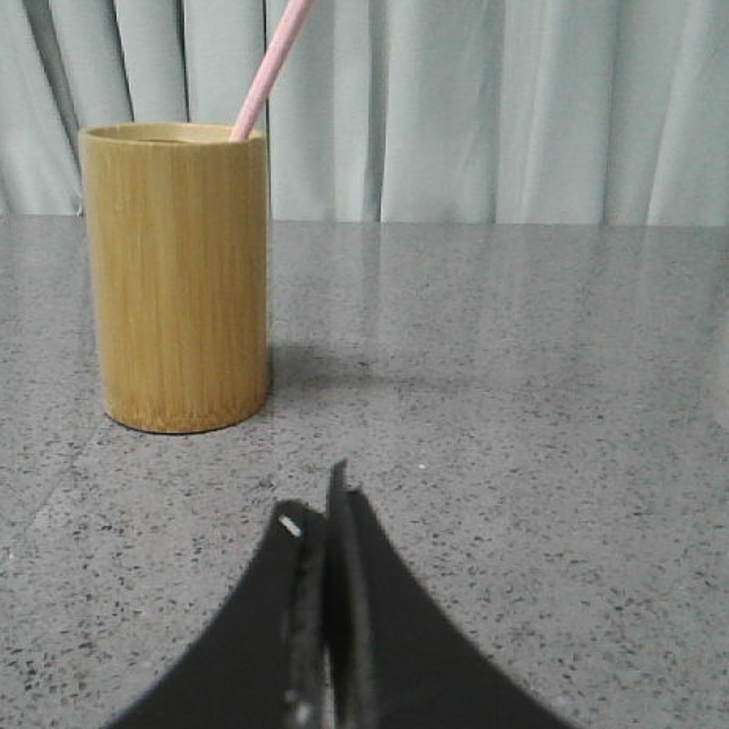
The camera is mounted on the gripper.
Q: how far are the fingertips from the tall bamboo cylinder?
226 mm
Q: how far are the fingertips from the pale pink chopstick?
249 mm
